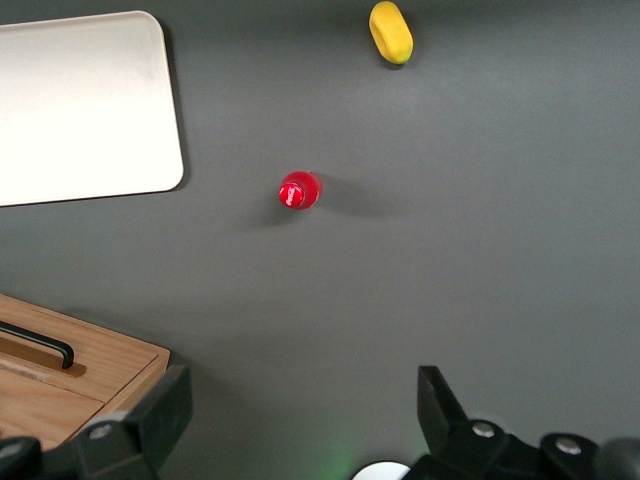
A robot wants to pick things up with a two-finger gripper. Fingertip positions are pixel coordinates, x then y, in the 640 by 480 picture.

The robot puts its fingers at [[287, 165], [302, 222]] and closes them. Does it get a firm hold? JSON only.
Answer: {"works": true}

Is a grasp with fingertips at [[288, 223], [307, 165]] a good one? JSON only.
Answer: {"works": true}

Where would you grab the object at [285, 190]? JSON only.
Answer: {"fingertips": [[289, 221], [306, 166]]}

